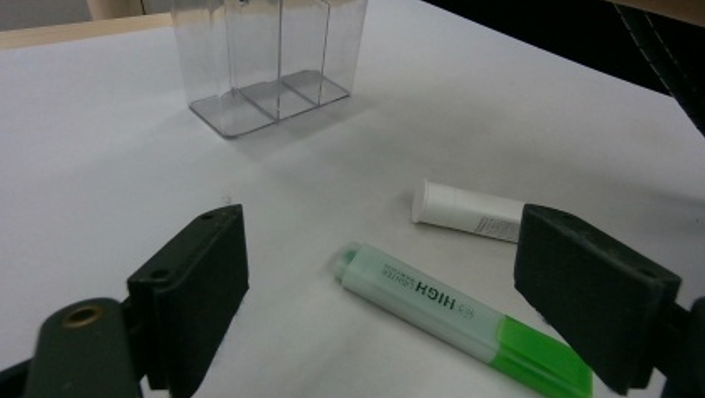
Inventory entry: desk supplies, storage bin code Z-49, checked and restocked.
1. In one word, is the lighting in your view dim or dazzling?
Dim
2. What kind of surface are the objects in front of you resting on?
A plain white tabletop surface
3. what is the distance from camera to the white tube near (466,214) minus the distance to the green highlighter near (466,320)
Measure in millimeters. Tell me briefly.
About 45 millimeters further away.
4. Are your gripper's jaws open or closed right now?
My gripper's jaws are open, with a wide gap between them.
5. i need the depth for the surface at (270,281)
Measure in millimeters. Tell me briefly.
Depth: 177 millimeters.
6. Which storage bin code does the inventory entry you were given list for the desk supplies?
The inventory entry lists storage bin code Z-49.
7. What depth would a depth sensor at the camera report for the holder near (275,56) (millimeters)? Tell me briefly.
Around 237 millimeters.
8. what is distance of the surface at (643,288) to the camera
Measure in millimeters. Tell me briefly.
Depth: 64 millimeters.
